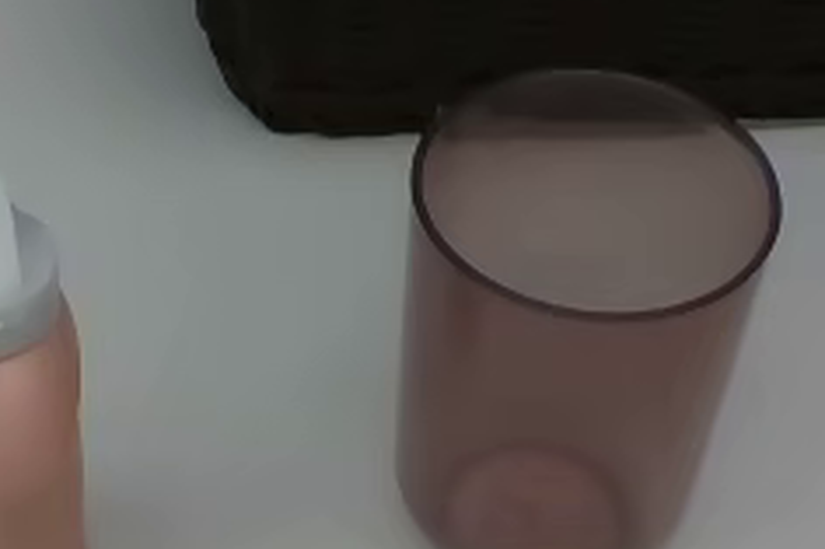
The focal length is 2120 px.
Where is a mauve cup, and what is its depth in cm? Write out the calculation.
Pixel: (592, 215)
Edge pixels: (408, 321), (736, 340)
Size in pixels = sqrt((736 - 408)^2 + (340 - 321)^2) = 329 px
True size ≈ 6.2 cm
Depth = focal length * true size / size in pixels = 2120 * 6.2 / 329 = 40.0 cm
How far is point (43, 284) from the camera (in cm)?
37.5
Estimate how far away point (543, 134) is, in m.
0.429
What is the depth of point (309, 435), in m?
0.491
